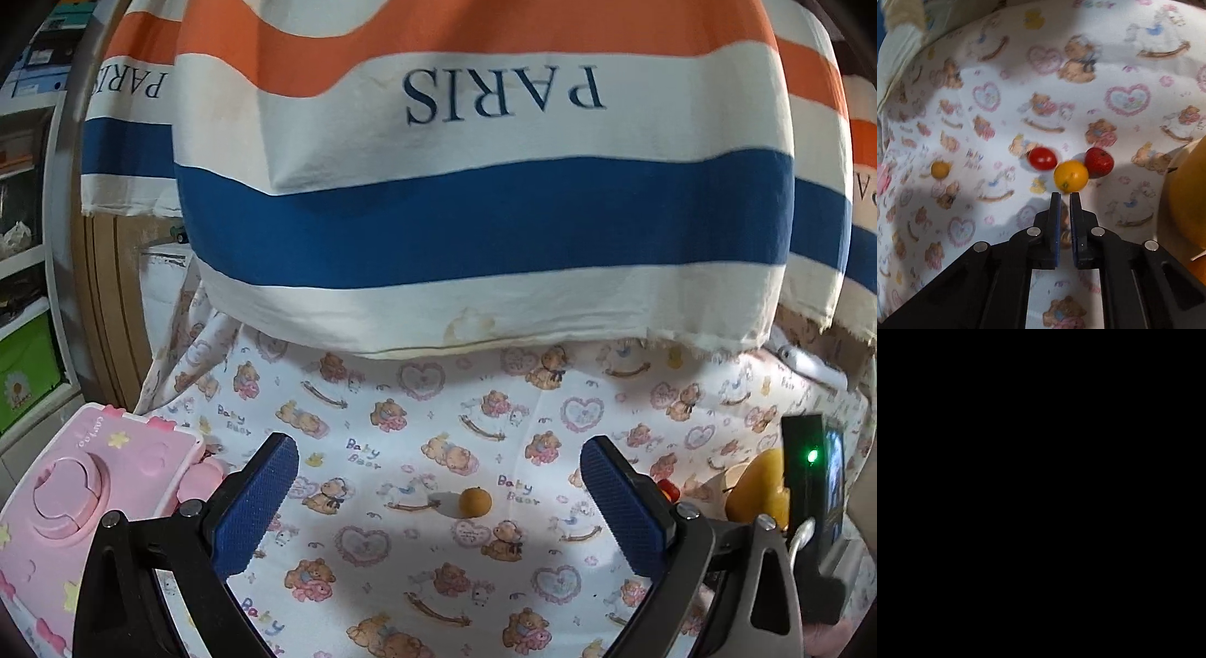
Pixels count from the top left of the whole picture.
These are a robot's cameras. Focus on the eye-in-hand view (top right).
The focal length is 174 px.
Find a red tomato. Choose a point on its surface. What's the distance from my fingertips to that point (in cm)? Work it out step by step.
Where the fingertips would meet: at (1066, 200), depth ≈ 12.9 cm
Red tomato: at (1043, 158), depth ≈ 15.8 cm
Forward = object depth - fingertip depth = 15.8 - 12.9 = 2.9 cm
Right of the fingertips ≈ -2.1 cm
Down from the fingertips ≈ -3.1 cm
Straight-line distance = sqrt(forward^2 + right^2 + down^2) = sqrt(2.9^2 + (-2.1)^2 + (-3.1)^2) = 4.7 cm
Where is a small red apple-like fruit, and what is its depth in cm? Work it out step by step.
Location: (1099, 162)
Opposite edges: (1093, 147), (1104, 176)
Size in pixels = sqrt((1104 - 1093)^2 + (176 - 147)^2) = 31 px
Real size ≈ 2.7 cm
Distance from the camera = focal length * real size / size in pixels = 174 * 2.7 / 31 = 15.2 cm
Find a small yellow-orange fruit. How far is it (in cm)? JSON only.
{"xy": [1071, 176], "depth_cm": 12.9}
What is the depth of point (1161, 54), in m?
0.092
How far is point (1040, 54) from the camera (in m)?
0.114
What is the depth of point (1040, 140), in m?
0.178
